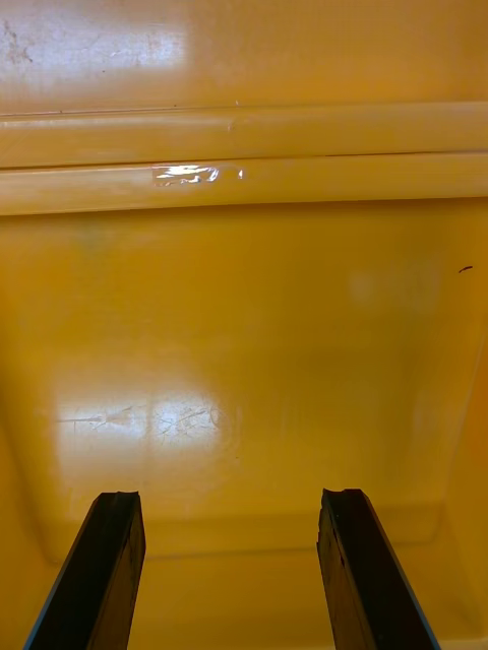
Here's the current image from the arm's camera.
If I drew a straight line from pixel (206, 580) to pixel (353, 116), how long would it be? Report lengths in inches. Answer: 12.3 inches
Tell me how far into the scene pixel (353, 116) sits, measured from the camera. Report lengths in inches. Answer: 5.1 inches
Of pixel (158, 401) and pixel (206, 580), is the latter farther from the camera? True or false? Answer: true
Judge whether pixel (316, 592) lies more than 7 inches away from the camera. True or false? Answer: true
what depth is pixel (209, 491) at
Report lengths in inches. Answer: 10.9 inches
